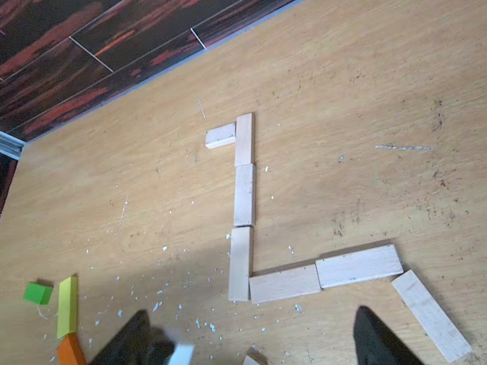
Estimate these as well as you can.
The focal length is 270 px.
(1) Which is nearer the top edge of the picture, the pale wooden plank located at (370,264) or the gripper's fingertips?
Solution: The pale wooden plank located at (370,264).
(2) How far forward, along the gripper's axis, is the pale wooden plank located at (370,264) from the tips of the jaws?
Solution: Approximately 16.0 centimetres.
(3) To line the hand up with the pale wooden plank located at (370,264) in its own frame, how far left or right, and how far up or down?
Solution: Right 13.6 centimetres and down 13.1 centimetres.
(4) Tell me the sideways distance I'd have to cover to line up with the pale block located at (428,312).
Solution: Right 17.8 centimetres.
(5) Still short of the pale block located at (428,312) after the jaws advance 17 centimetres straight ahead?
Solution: No.
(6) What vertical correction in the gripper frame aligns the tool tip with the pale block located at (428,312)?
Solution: Down 14.6 centimetres.
